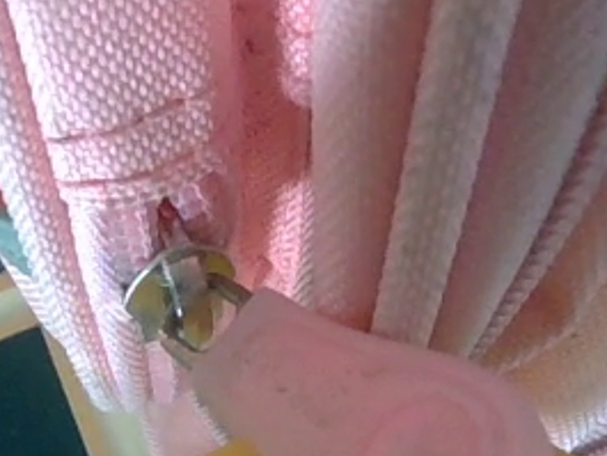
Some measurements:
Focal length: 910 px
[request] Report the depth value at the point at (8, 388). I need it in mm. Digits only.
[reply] 649
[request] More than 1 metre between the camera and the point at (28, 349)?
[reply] No
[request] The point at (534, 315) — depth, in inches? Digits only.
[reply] 4.1
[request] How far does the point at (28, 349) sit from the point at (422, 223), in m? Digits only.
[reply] 0.614
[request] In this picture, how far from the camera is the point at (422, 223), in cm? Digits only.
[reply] 8.2
